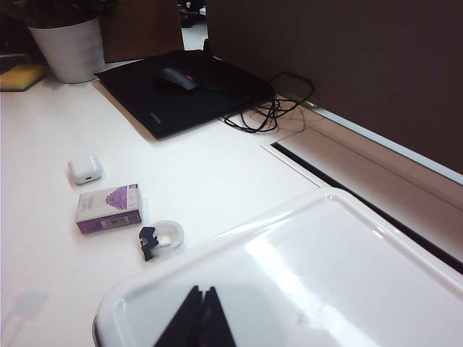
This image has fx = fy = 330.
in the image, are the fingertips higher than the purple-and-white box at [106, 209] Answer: No
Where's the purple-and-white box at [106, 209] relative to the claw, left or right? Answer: Left
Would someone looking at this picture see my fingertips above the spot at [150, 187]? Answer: No
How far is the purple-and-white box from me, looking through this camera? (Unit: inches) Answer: 17.5 in
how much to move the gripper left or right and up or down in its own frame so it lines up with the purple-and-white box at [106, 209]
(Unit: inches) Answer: Left: 6.7 in, down: 7.6 in
